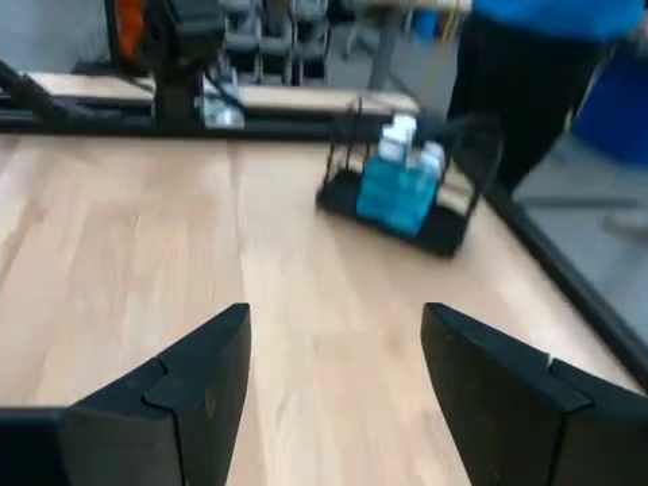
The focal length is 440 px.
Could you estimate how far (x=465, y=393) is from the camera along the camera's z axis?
8.6 cm

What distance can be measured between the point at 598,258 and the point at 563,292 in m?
1.891

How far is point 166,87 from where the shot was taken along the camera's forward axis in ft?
1.627

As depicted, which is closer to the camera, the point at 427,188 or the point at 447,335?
the point at 447,335

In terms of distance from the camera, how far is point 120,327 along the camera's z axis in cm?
31.2

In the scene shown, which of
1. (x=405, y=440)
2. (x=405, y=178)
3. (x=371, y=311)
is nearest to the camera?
(x=405, y=440)

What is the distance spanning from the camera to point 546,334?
0.384m

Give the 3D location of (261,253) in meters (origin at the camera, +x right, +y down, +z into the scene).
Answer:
(-0.059, 0.009, 0.400)

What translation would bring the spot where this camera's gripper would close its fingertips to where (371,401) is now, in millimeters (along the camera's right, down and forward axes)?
(30, 92, 195)

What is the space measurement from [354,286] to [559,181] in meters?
2.588

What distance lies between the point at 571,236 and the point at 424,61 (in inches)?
77.73

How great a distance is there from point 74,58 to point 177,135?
2507 mm

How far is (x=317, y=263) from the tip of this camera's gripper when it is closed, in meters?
0.293

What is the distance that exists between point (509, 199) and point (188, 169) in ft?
1.222

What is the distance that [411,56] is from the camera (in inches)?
137.93

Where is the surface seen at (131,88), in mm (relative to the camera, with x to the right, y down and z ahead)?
(-270, -217, 588)

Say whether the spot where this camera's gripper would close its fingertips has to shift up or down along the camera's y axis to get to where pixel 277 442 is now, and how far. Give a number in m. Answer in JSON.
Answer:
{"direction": "down", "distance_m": 0.107}

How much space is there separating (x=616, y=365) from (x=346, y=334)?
225 mm

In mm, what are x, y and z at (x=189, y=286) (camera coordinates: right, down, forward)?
(-112, 36, 353)

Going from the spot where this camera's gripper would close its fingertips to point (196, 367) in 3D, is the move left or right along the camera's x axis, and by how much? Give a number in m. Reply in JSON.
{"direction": "left", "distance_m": 0.023}

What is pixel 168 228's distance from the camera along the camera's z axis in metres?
0.403

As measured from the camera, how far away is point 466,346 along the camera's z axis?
0.276 ft

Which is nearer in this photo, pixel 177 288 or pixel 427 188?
pixel 177 288

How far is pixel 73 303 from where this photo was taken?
0.319 m

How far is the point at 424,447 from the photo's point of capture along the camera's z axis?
0.287m

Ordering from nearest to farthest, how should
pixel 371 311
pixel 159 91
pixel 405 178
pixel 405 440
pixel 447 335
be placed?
pixel 447 335 < pixel 405 440 < pixel 371 311 < pixel 405 178 < pixel 159 91

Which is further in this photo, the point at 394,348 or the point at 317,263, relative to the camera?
the point at 317,263
